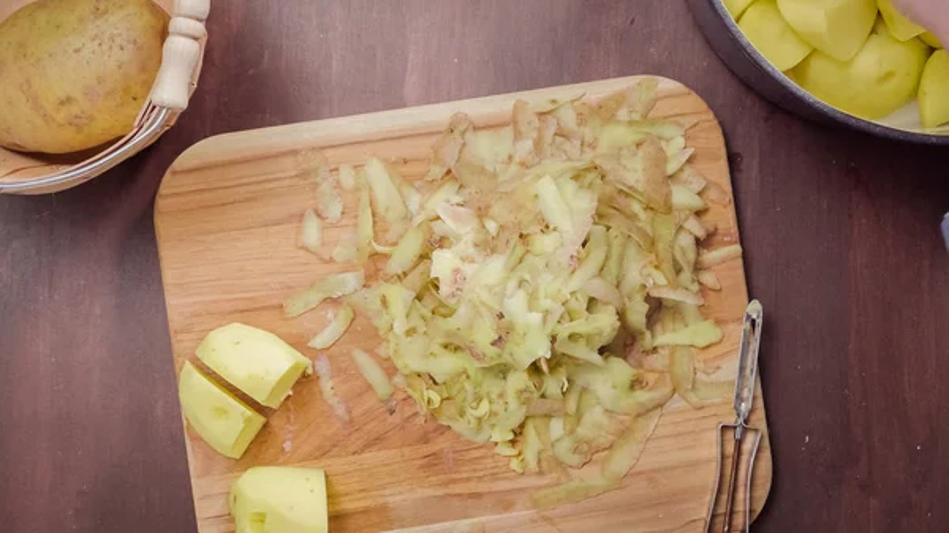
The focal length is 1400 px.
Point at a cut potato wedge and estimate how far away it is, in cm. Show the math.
Position in the image: (867, 75)
Opposite edges: (801, 86), (922, 65)
Size in the image = √((922 − 801)² + (86 − 65)²) = 123 px
Actual size ≈ 6.5 cm
Distance = focal length × actual size ÷ size in the image = 1400 × 6.5 ÷ 123 = 74.0 cm
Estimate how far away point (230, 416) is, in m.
0.770
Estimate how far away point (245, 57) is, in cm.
81.6
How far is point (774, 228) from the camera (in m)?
0.822
